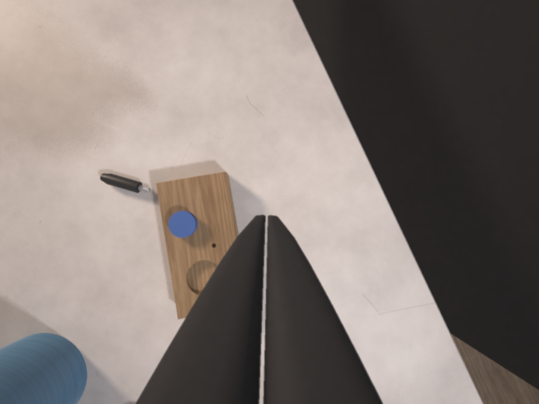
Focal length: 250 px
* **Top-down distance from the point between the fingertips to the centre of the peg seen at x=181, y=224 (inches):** 2.8
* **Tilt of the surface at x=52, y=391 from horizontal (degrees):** 88
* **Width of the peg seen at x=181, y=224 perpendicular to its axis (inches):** 0.9
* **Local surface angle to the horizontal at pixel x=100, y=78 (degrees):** 0
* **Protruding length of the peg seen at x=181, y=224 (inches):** 0.3
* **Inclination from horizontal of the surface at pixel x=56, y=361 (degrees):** 87
